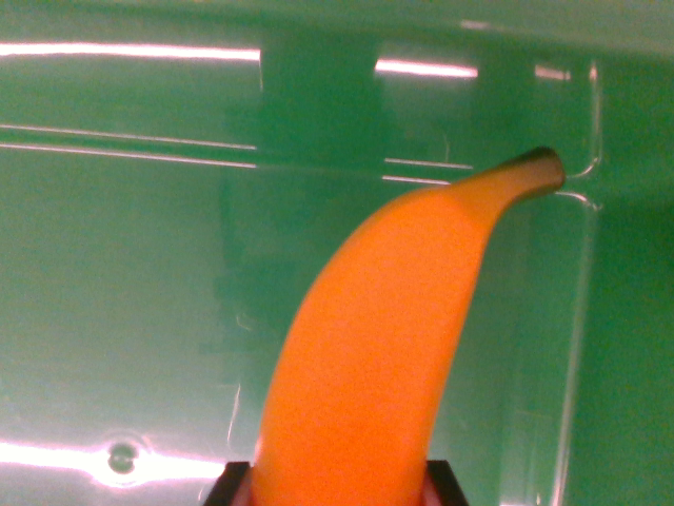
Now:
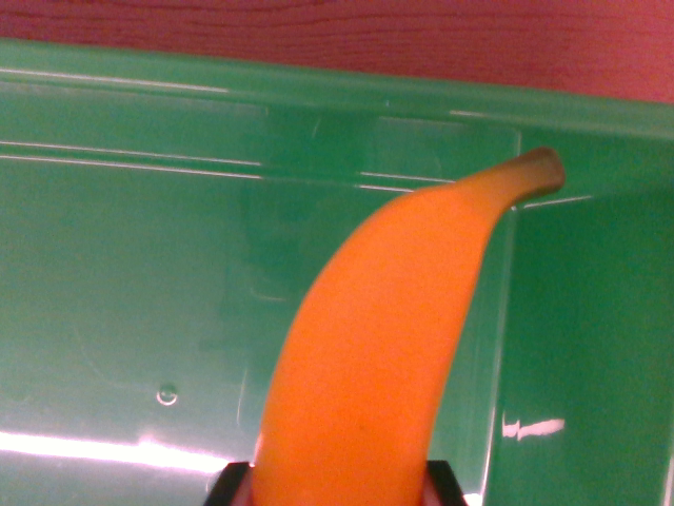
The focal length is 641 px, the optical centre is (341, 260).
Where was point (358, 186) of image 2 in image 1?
[378, 177]
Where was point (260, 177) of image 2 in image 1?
[245, 165]
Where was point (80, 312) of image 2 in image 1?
[0, 349]
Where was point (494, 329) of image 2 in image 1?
[561, 371]
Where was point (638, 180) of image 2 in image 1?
out of view
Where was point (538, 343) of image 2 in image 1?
[631, 395]
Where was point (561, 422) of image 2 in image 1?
out of view
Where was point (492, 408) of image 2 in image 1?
[556, 476]
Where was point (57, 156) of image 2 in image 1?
out of view
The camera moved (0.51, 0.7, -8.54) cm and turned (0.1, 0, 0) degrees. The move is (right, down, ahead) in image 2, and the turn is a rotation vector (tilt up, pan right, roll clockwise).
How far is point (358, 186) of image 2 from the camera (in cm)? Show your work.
In image 1: (378, 177)
Lens distortion: small
With the camera's turn undone = (378, 177) rotated by (-0.1, 0, 0) degrees = (378, 178)
Disparity in x = 378 − 358 = 20 px
Pixels from centre = 378 − 341 = 37 px
Depth = (focal length × move right − pixels from centre × move ahead) / disparity = (641 × 0.51 − 37 × (-8.54)) / 20 = (326.91 − (-315.98)) / 20 = 642.89 / 20 = 32.1 cm
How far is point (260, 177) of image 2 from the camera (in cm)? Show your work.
In image 1: (245, 165)
Lens distortion: small
With the camera's turn undone = (245, 165) rotated by (-0.1, 0, 0) degrees = (245, 166)
Disparity in x = 245 − 260 = -15 px
Pixels from centre = 245 − 341 = -96 px
Depth = (focal length × move right − pixels from centre × move ahead) / disparity = (641 × 0.51 − (-96) × (-8.54)) / (-15) = (326.91 − 819.84) / (-15) = -492.93 / (-15) = 32.9 cm
